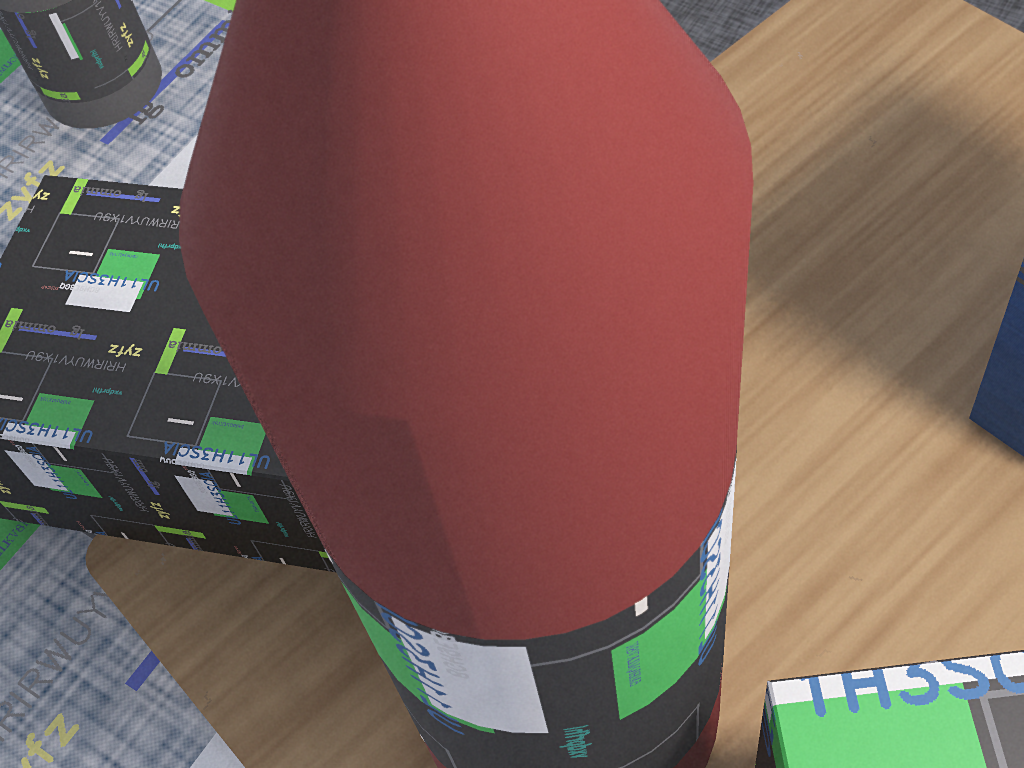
[request] nearer the camera? the spot at pixel (57,32) or the spot at pixel (296,534)
[reply] the spot at pixel (296,534)
[request] How far away does the spot at pixel (281,449) sit from the point where this was shot? Report lengths in inches. Spell it out.
[reply] eight inches
[request] Which is closer: the spot at pixel (307,285), the spot at pixel (162,377)?
[reply] the spot at pixel (307,285)
[request] Determine whether the spot at pixel (640,661) is positioned farther from the camera than the spot at pixel (183,272). (Y/N)
[reply] N
